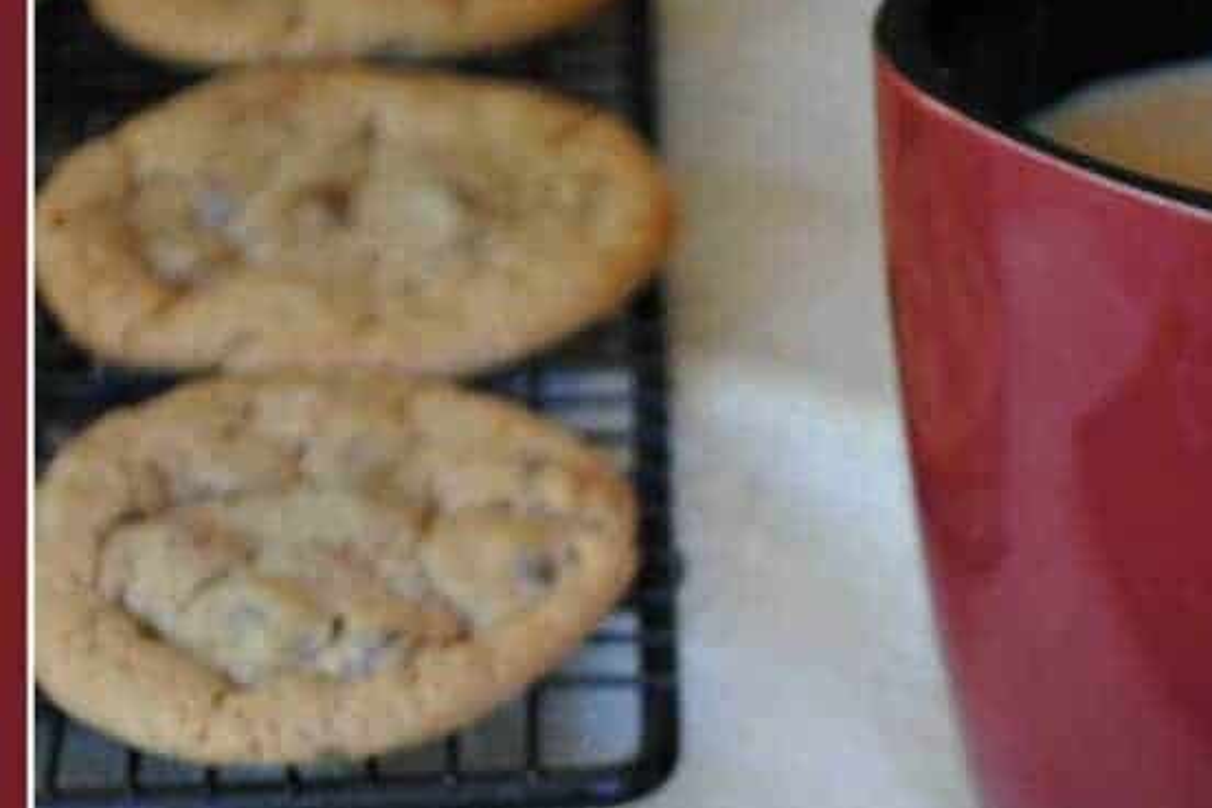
estimated depth of the cookie on cooling rack located at 350,225 (millimetres):
577
more distant of the spot at 1175,736 / the spot at 264,387:
spot at 264,387
lens-to-spot at 1046,9 distance (millimetres):
458
the spot at 596,539 camera depth (millimetres):
519
